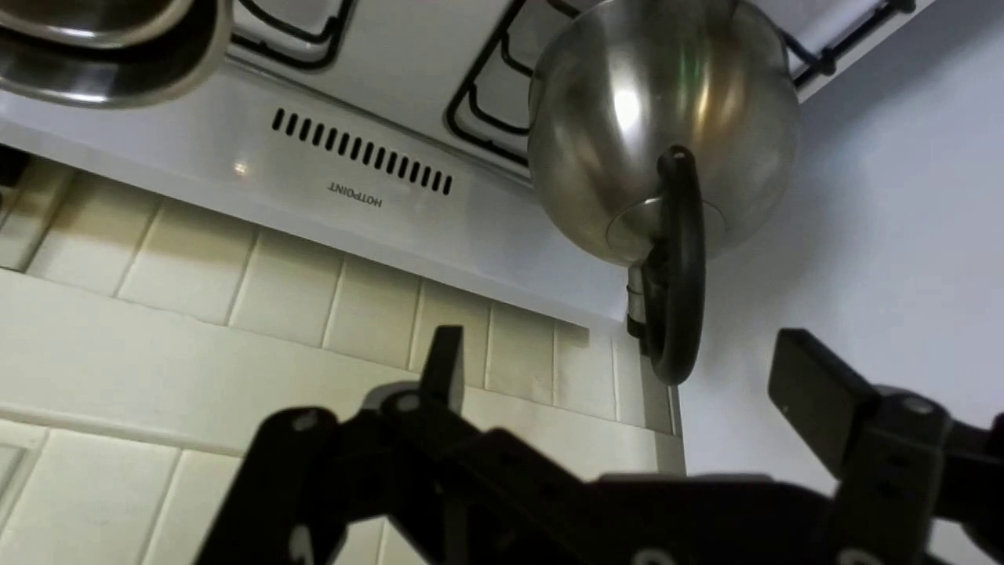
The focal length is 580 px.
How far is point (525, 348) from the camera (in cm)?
62.1
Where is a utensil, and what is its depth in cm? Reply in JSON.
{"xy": [663, 103], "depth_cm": 34.0}
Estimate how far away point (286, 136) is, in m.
0.464
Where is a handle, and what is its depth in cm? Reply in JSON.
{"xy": [674, 261], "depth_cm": 30.6}
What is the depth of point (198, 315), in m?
0.476
